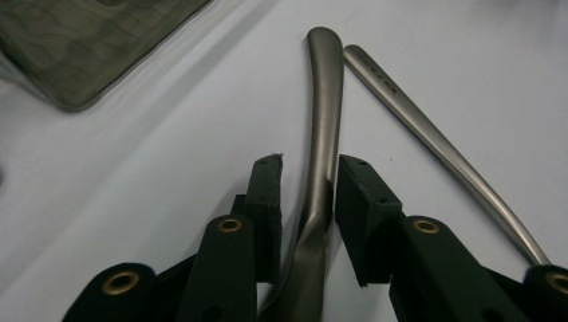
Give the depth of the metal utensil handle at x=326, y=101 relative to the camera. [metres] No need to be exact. 0.13 metres
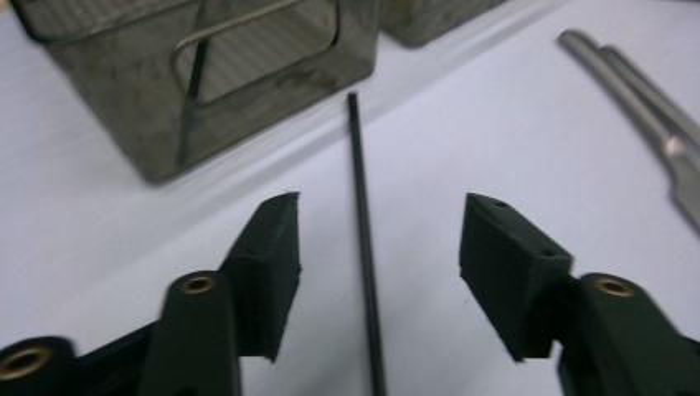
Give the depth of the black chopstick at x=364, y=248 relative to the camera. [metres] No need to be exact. 0.16 metres
